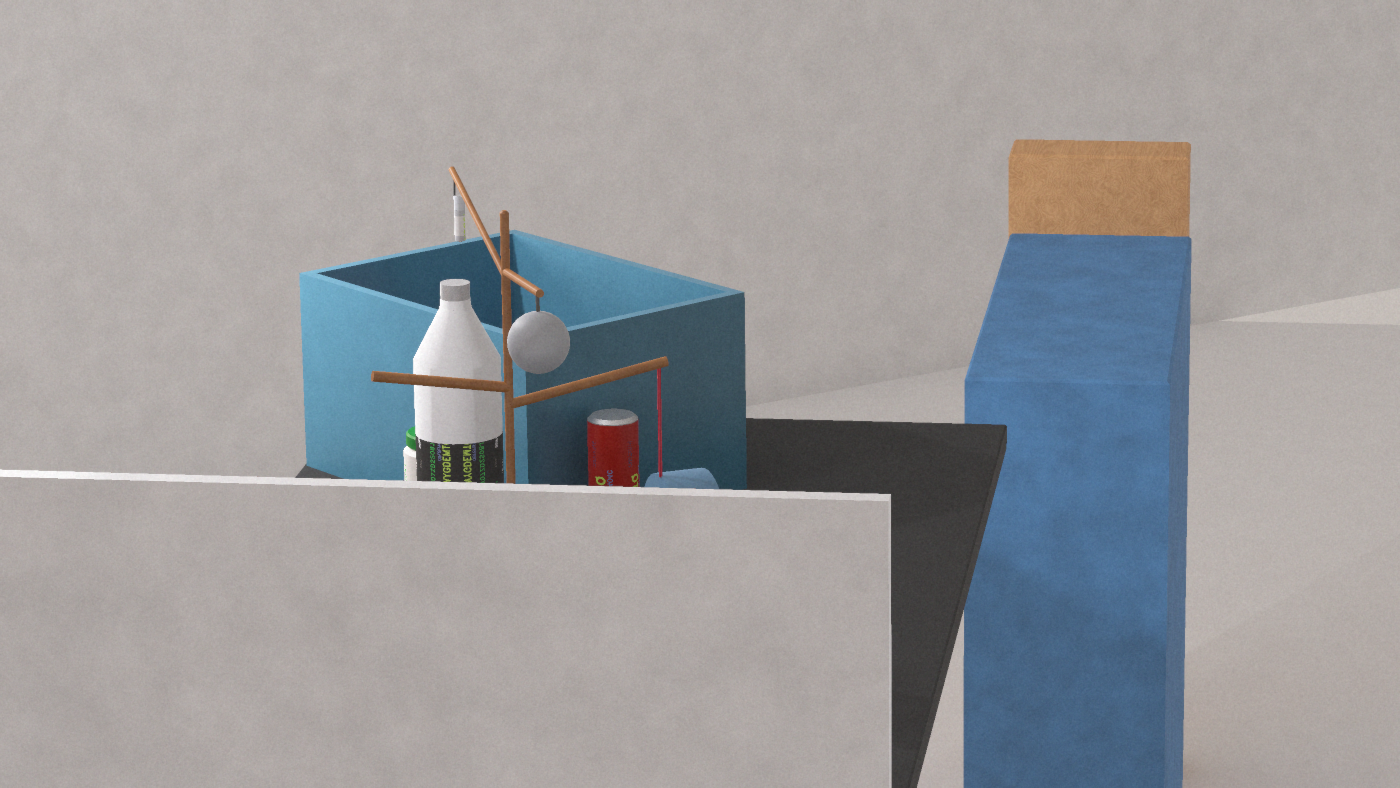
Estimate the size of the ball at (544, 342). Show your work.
Actual size ≈ 5.6 cm
Edge pixels: (507, 342), (569, 342)
Size in the image = 569 - 507 = 62 px
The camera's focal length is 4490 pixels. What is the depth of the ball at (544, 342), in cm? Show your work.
Depth = focal length × actual size / size in the image = 4490 × 5.6 / 62 = 405.5 cm
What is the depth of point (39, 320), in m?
7.802
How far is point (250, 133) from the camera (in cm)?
794.1
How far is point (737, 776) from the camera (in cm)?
370.3
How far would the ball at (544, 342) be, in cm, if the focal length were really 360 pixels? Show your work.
Depth = focal length × actual size / size in the image = 360 × 5.6 / 62 = 32.5 cm
